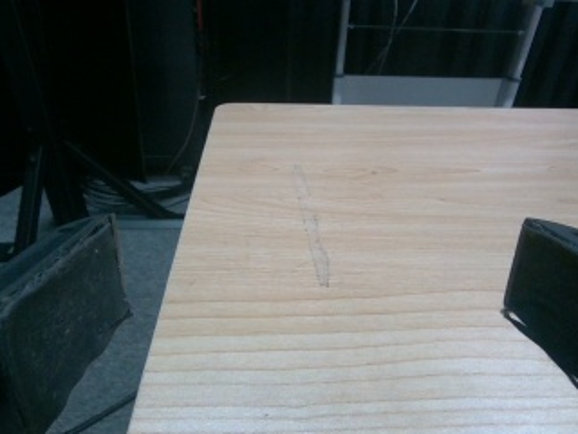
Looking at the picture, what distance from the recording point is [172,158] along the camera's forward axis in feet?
4.066

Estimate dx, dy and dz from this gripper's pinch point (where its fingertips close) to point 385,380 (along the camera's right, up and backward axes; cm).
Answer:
(3.3, -5.9, -4.7)

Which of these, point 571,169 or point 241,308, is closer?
point 241,308

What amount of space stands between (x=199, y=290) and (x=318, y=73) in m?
1.160

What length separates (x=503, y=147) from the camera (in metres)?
0.390

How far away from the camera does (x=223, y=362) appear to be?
0.165 metres

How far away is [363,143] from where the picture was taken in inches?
15.06

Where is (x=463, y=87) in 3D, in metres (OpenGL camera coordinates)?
(0.574, 0.426, -1.303)

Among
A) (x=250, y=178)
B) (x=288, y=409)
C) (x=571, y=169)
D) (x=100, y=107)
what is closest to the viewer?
(x=288, y=409)

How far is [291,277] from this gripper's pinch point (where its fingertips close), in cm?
10.2

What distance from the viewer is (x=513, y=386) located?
161 mm

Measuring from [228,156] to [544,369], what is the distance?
266 millimetres

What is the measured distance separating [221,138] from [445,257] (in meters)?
0.237

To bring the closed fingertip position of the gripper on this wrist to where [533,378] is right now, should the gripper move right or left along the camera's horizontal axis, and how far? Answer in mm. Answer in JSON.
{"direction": "right", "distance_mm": 95}

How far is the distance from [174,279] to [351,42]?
118.4 cm

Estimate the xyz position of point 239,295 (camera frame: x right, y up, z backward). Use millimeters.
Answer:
(-25, -40, -199)

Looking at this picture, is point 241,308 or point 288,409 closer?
point 288,409

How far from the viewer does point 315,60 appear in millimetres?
1221

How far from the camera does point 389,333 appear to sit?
0.182 meters

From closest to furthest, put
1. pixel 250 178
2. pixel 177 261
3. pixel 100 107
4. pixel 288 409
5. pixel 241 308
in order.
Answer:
pixel 288 409 < pixel 241 308 < pixel 177 261 < pixel 250 178 < pixel 100 107

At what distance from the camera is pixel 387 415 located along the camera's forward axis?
148 millimetres

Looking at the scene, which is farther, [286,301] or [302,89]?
[302,89]

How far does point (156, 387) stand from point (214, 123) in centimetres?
31.1

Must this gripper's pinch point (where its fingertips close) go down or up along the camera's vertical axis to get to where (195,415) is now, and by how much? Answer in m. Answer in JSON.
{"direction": "down", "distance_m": 0.066}

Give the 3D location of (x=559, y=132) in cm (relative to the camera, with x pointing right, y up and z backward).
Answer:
(29.6, 9.2, -43.5)

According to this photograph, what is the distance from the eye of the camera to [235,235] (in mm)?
242

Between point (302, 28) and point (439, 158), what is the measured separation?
96.2 centimetres
